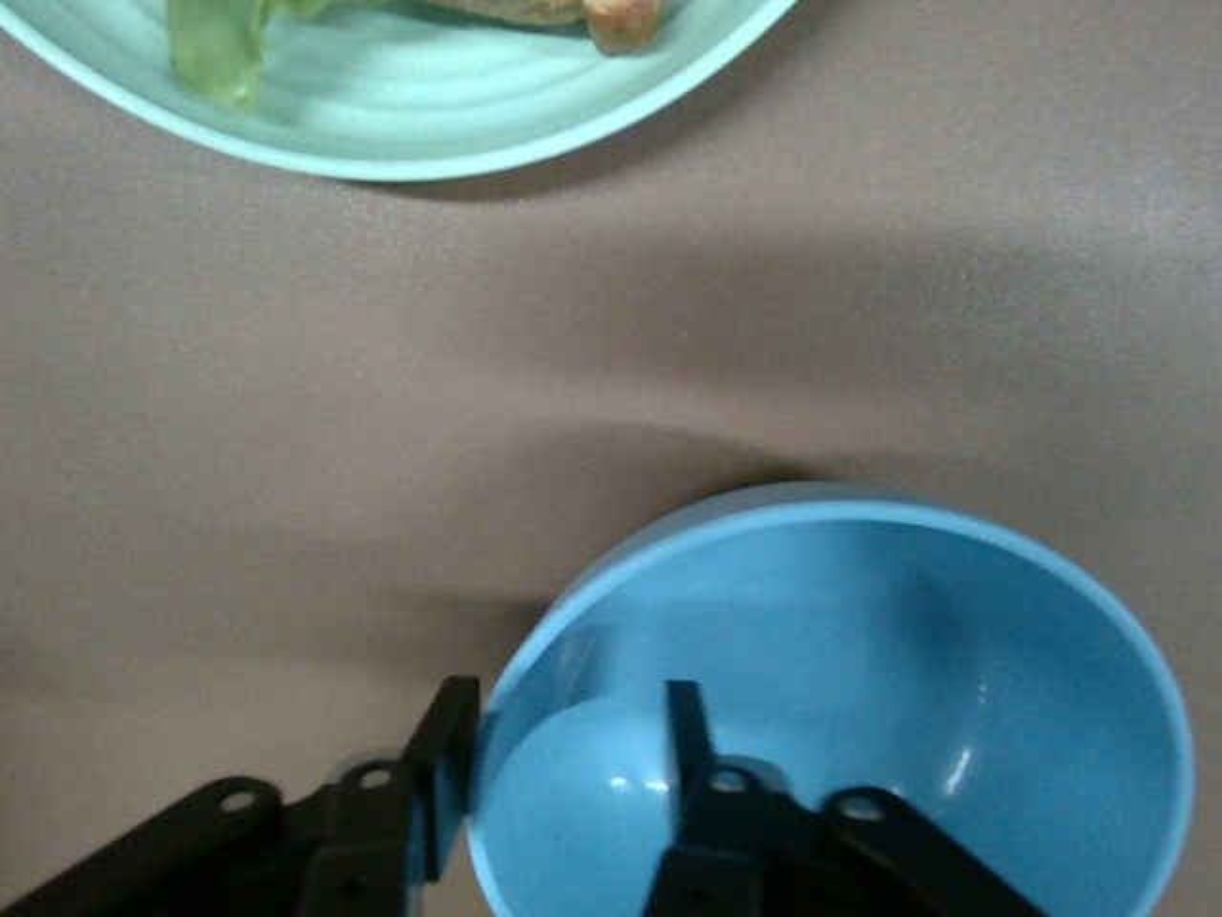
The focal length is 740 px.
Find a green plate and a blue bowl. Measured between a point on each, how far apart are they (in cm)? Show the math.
Green plate: at (401, 90), depth ≈ 14.4 cm
Blue bowl: at (884, 640), depth ≈ 18.1 cm
Offset in the image plane ≈ 15.9 cm
Depth offset = 18.1 - 14.4 = 3.7 cm
Total distance = √(offset in the image plane² + depth offset²) = √(15.9² + 3.7²) = 16.3 cm
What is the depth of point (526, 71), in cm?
14.2
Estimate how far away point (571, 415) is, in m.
0.174
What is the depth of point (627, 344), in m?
0.168
